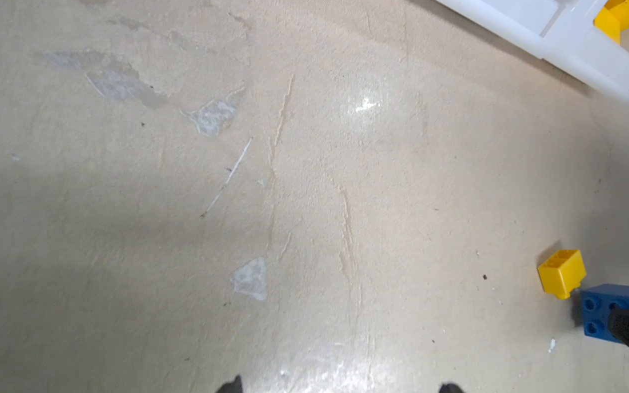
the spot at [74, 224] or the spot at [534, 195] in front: The spot at [74, 224]
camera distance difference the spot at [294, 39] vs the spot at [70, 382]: 55 millimetres
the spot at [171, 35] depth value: 155 millimetres
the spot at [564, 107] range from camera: 273 millimetres
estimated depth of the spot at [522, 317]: 219 millimetres
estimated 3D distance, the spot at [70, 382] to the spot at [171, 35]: 133 millimetres
